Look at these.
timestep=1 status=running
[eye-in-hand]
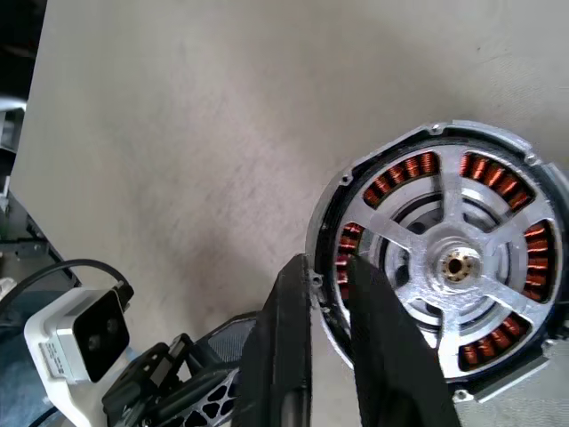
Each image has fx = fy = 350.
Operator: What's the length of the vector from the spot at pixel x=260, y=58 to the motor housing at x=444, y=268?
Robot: I'd say 0.185 meters.
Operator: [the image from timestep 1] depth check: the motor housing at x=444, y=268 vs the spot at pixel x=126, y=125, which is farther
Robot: The spot at pixel x=126, y=125 lies farther out.
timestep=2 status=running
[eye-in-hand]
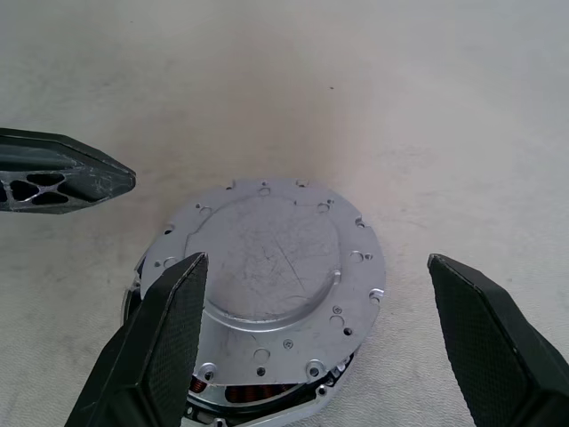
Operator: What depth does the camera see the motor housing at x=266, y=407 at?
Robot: It's 0.114 meters away.
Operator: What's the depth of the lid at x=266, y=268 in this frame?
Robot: I'd estimate 0.127 meters.
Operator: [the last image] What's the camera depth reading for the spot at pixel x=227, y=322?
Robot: Close to 0.119 meters.
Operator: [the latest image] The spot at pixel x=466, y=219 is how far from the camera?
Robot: The depth is 0.179 meters.
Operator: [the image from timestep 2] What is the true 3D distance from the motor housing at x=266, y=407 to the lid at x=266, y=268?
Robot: Approximately 0.046 meters.
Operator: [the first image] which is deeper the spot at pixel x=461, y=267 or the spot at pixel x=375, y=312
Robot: The spot at pixel x=461, y=267.
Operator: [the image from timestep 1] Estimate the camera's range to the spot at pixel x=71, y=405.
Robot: Depth: 0.182 meters.
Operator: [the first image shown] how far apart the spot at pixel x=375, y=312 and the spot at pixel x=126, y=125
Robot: I'd say 0.299 meters.
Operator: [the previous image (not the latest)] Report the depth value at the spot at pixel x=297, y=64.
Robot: Depth: 0.212 meters.
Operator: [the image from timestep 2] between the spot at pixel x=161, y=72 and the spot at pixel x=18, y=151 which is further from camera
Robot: It would be the spot at pixel x=161, y=72.
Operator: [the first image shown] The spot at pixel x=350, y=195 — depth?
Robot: Estimated at 0.106 meters.
